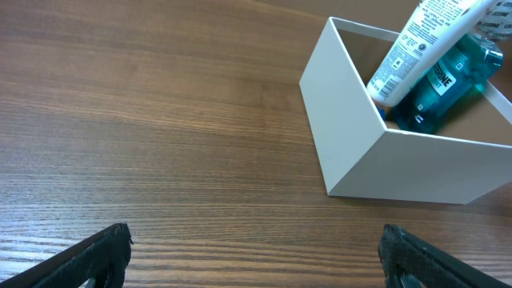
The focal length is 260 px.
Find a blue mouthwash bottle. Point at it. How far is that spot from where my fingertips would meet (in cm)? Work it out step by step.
Where the fingertips would meet: at (254, 236), depth ≈ 9.5 cm
Blue mouthwash bottle: at (472, 61), depth ≈ 27.7 cm
Forward = object depth − fingertip depth = 27.7 − 9.5 = 18.2 cm
Right of the fingertips ≈ 23.4 cm
Down from the fingertips ≈ -12.4 cm
Distance = √(forward² + right² + down²) = √(18.2² + 23.4² + (-12.4)²) = 32.1 cm
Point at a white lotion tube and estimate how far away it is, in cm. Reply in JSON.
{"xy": [443, 18], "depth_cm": 27.1}
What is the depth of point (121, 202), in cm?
21.6
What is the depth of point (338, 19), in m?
0.307
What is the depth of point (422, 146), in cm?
20.7
